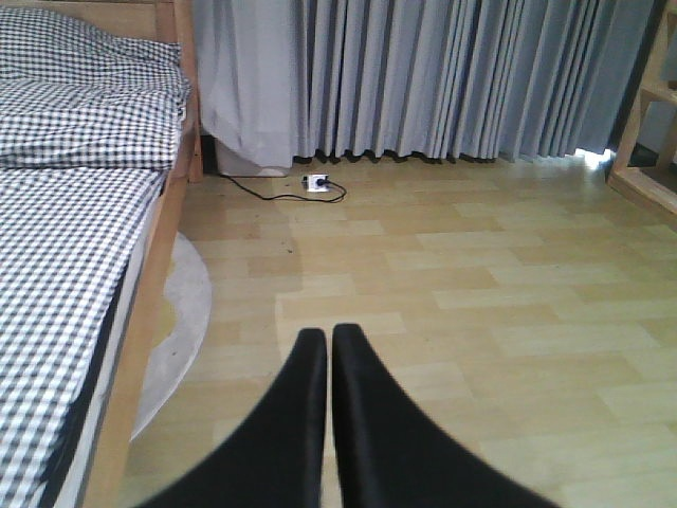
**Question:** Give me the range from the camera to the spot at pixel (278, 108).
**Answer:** The spot at pixel (278, 108) sits about 231.1cm away.

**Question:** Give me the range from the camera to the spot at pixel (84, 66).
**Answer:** The spot at pixel (84, 66) sits about 180.7cm away.

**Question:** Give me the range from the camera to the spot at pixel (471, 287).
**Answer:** The spot at pixel (471, 287) sits about 177.9cm away.

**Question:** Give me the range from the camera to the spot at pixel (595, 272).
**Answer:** The spot at pixel (595, 272) sits about 190.4cm away.

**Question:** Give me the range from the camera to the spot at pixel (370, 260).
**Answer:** The spot at pixel (370, 260) sits about 188.6cm away.

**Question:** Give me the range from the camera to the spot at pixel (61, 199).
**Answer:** The spot at pixel (61, 199) sits about 110.5cm away.

